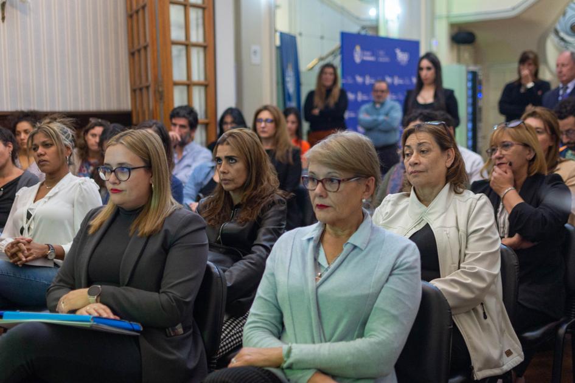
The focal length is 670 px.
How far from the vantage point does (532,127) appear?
9.14ft

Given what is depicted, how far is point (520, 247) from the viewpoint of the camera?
267 centimetres

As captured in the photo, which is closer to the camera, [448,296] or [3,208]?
[448,296]

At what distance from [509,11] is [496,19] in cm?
32

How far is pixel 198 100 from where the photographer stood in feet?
19.4

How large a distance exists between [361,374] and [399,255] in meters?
0.31

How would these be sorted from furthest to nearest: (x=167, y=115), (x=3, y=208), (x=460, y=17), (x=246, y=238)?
(x=460, y=17) > (x=167, y=115) > (x=3, y=208) > (x=246, y=238)

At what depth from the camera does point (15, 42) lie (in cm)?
532

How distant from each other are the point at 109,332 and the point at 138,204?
1.39 ft

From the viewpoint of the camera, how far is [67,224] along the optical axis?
2.90 m

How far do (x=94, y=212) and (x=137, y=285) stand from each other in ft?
1.32

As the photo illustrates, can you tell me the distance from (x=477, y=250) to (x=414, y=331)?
1.60 ft

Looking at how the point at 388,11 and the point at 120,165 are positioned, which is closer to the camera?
the point at 120,165

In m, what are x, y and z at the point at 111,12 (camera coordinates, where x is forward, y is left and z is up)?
(5.83, 1.55, 1.57)

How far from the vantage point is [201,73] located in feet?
19.4

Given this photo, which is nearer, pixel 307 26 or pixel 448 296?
pixel 448 296

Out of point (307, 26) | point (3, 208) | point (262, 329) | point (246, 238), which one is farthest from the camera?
point (307, 26)

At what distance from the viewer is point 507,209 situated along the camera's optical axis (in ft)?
8.86

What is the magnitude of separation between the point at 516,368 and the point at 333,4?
7462mm

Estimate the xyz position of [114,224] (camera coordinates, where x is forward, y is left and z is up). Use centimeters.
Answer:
(215, 56, -11)

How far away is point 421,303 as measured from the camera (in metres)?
1.76

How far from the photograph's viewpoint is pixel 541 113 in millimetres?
3156

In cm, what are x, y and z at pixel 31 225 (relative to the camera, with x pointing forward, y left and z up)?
(293, 113, -15)
